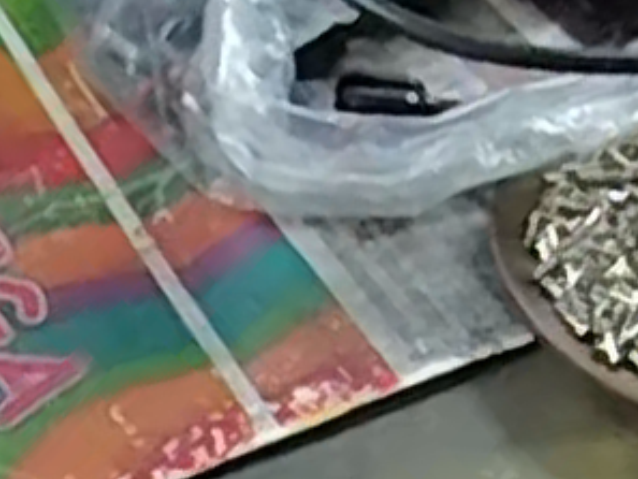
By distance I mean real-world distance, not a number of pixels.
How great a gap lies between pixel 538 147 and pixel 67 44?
0.423 ft

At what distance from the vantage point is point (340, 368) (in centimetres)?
32.2

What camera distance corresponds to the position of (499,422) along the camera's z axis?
313mm

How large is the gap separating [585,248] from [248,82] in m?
0.082

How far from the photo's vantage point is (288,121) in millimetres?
327

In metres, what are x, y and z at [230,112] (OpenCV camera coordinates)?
(-0.019, -0.027, 0.330)

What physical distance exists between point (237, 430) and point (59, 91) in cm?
12.0

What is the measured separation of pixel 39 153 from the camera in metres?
0.371

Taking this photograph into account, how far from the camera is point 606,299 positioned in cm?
32.1

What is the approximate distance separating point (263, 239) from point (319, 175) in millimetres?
31

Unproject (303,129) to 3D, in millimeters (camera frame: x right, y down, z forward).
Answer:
(-3, -23, 327)

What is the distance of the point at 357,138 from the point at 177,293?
5.3 cm

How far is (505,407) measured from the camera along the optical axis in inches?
12.45

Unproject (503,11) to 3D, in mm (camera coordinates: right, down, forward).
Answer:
(51, -63, 415)

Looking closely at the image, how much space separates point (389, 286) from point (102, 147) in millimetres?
84

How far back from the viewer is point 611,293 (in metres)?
0.322

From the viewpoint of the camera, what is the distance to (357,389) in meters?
0.317

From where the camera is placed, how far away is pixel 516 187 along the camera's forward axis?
0.346m
